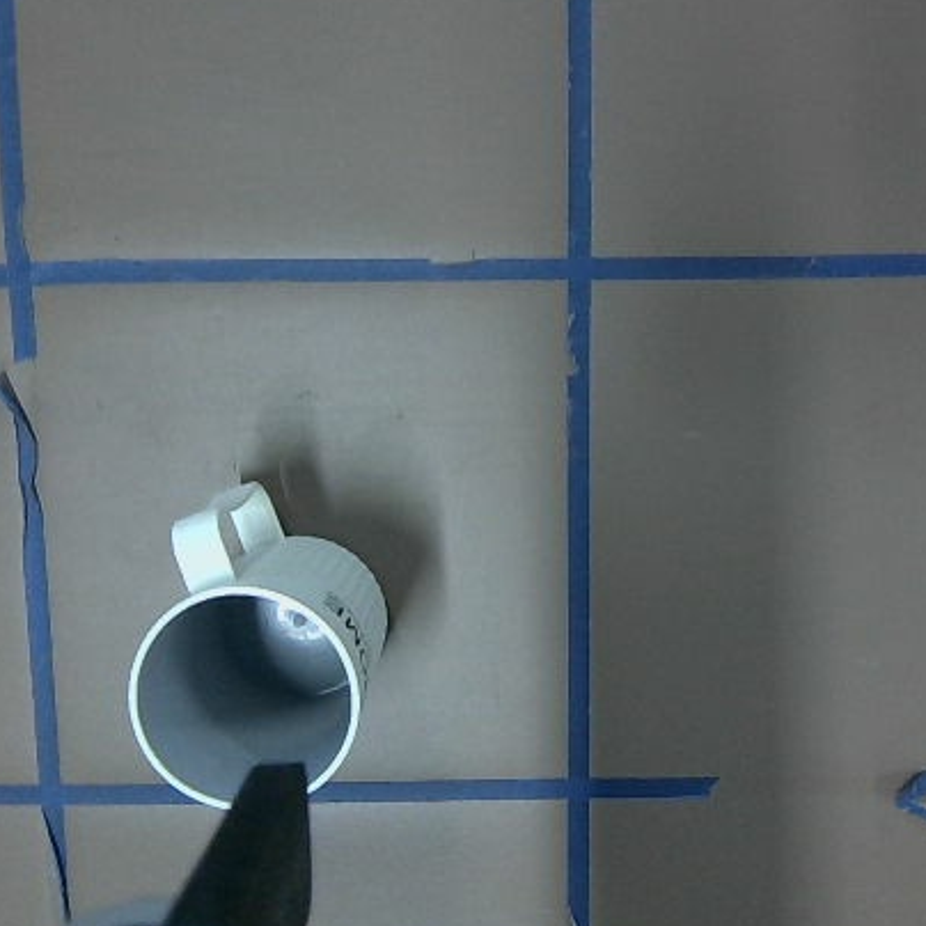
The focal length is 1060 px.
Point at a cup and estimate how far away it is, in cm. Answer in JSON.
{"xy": [248, 675], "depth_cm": 44.9}
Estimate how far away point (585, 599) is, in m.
0.462
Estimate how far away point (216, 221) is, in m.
0.435
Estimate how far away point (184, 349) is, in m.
0.443
